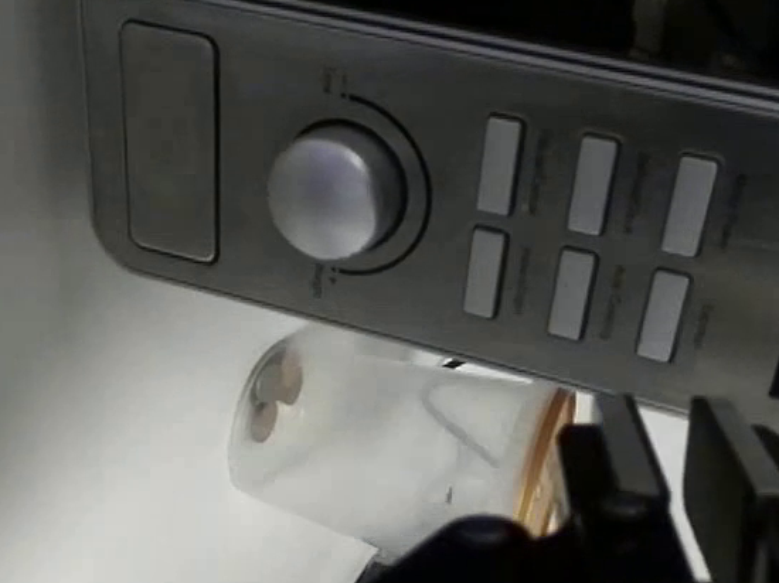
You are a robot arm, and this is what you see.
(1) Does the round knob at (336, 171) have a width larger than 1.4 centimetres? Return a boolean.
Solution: true
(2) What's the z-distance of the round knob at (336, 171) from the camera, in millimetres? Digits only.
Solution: 238
